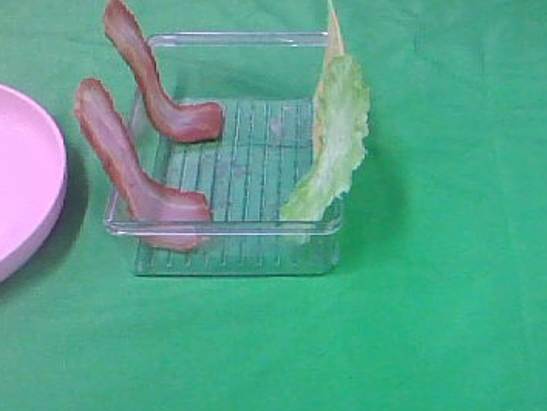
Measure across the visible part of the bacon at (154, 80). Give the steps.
True size ≈ 9.7 cm
Edges: (105, 29), (209, 139)
Size in the image = √((209 - 105)² + (139 - 29)²) = 151 px
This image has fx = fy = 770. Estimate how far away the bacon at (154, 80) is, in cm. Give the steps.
Distance from the camera = focal length · true size / size in the image = 770 · 9.7 / 151 = 49.5 cm
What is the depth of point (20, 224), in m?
0.473
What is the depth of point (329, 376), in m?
0.412
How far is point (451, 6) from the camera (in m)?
0.644
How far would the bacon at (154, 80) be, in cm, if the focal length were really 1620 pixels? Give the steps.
Distance from the camera = focal length · true size / size in the image = 1620 · 9.7 / 151 = 104.1 cm
